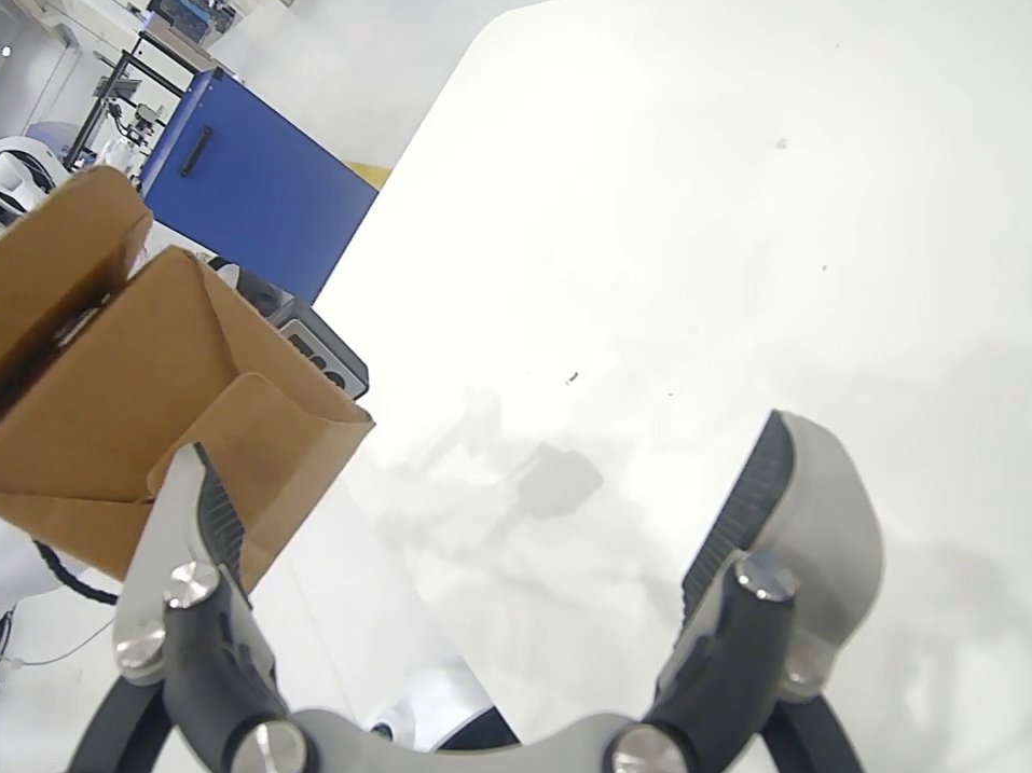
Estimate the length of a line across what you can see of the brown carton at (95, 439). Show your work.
Actual size ≈ 8.3 cm
Edge pixels: (14, 523), (236, 295)
Size in the image = √((236 - 14)² + (523 - 295)²) = 318 px
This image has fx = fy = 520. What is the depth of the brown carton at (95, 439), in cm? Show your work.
Depth = focal length · actual size / size in the image = 520 · 8.3 / 318 = 13.6 cm
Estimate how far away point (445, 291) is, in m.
0.532
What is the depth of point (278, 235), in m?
1.447
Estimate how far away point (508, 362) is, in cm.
43.5
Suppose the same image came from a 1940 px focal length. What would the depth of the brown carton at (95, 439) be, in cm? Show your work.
Depth = focal length · actual size / size in the image = 1940 · 8.3 / 318 = 50.6 cm
